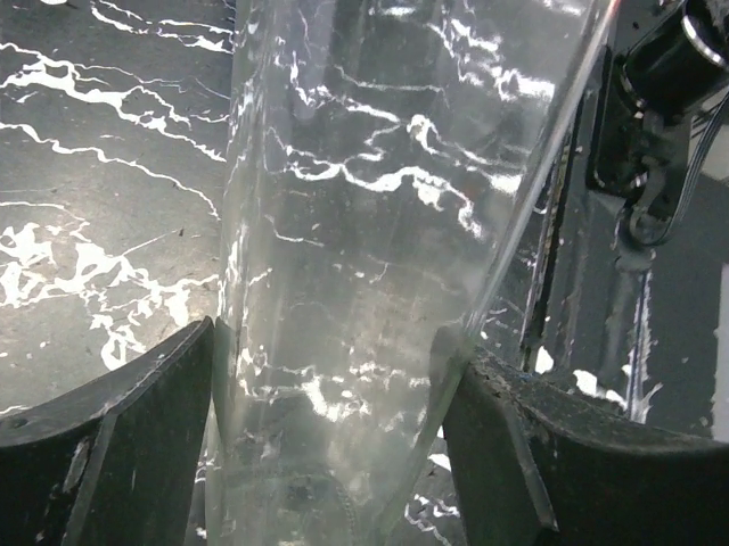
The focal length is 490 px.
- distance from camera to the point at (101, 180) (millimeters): 261
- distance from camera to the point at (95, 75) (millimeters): 278
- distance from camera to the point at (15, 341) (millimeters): 227
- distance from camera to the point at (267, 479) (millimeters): 123
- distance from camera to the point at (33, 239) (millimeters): 243
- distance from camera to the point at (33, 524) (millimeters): 59
